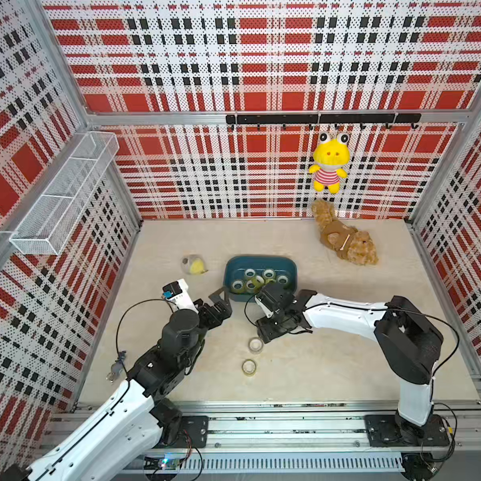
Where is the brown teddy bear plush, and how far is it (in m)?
(351, 244), 1.043 m
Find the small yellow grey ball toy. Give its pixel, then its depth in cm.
(195, 264), 102.8 cm
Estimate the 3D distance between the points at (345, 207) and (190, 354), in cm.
92.0
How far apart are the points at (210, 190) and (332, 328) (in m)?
0.791
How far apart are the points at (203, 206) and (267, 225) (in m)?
0.283
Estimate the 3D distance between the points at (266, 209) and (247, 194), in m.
0.119
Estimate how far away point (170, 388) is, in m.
0.558
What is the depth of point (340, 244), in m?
1.037
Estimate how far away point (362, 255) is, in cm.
100.9
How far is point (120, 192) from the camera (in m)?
1.119
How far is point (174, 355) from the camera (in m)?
0.564
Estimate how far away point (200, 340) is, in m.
0.638
